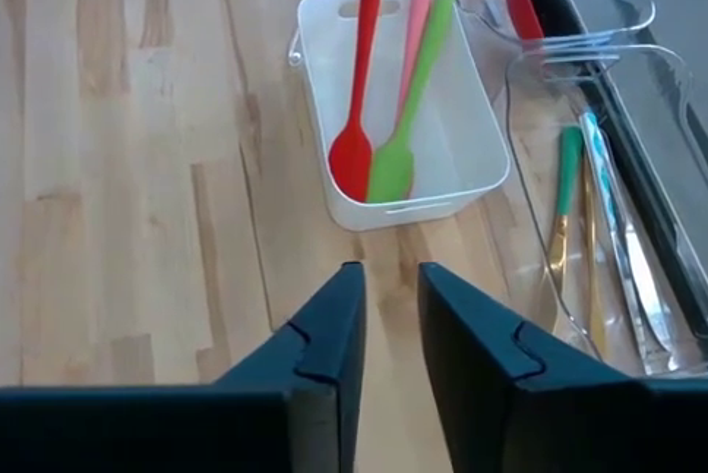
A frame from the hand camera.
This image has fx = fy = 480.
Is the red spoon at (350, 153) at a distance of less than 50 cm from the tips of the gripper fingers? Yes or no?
yes

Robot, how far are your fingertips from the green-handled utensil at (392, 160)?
11.9 in

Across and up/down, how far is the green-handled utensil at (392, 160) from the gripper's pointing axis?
right: 0.7 in, then down: 2.0 in

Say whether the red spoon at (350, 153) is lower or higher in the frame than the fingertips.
higher

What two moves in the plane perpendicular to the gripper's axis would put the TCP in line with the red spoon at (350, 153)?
left: 0.7 in, then down: 1.8 in

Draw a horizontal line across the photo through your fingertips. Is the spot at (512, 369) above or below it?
below

